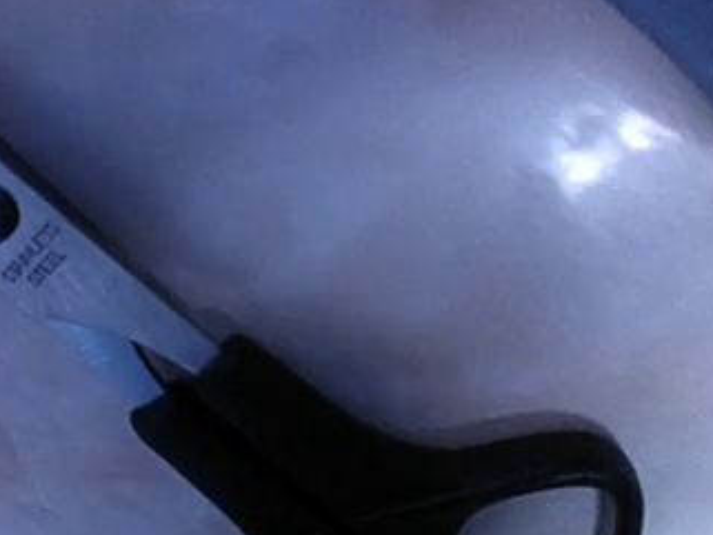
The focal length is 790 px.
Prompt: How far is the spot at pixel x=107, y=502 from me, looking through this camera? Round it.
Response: 9 centimeters

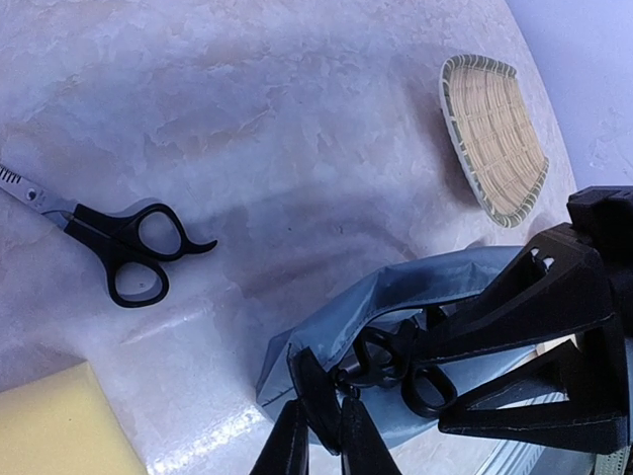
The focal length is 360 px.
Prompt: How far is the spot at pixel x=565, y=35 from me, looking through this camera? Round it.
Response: 48 centimeters

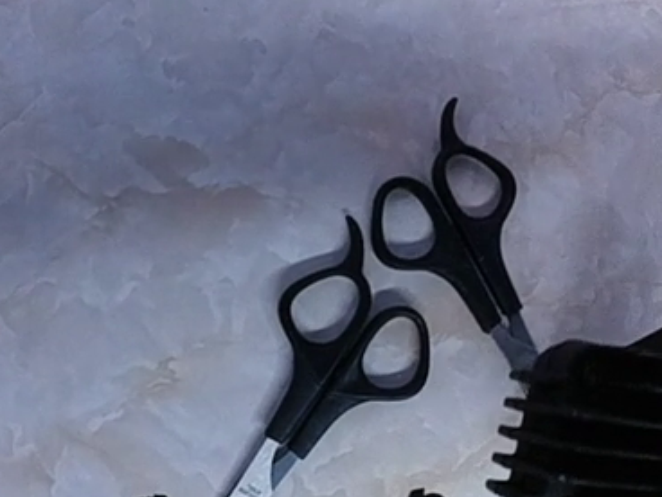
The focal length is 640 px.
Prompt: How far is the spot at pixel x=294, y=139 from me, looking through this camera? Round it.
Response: 21 centimeters

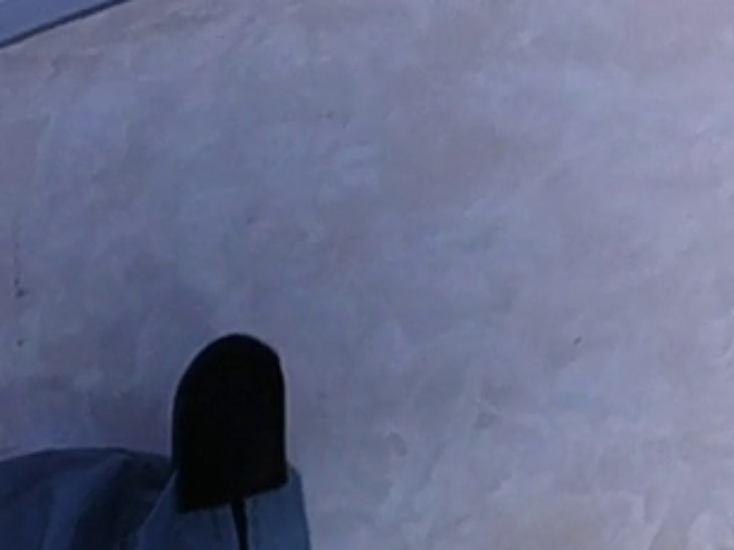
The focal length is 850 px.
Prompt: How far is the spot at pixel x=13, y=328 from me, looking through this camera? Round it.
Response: 23 centimeters

